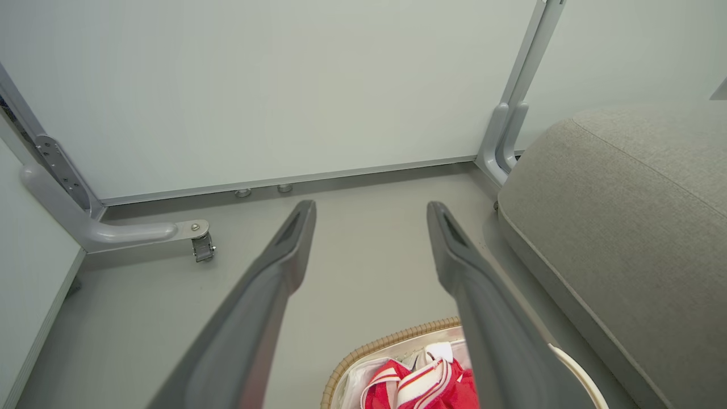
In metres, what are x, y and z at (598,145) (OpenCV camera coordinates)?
(0.362, -0.109, 0.417)

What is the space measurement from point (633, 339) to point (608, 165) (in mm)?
254

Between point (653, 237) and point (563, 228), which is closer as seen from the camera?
point (653, 237)

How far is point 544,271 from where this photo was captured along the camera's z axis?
516 millimetres

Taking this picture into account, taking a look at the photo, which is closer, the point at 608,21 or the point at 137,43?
the point at 137,43

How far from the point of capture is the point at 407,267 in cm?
63.4

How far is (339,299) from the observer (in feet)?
1.868

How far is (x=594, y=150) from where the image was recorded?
0.418m

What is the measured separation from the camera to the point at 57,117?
47.9 cm

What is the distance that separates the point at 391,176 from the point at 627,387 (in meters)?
0.694

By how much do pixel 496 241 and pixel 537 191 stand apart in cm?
22.5

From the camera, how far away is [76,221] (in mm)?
485

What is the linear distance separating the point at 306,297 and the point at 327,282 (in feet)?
0.175

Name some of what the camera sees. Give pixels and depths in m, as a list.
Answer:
- seat (630, 226): 0.369 m
- clothing (420, 386): 0.329 m

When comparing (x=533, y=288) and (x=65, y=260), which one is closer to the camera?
(x=65, y=260)

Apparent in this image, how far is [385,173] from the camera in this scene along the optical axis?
889 mm

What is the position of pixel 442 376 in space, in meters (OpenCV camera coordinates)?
(0.097, 0.200, 0.340)

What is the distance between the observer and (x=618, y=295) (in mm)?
390
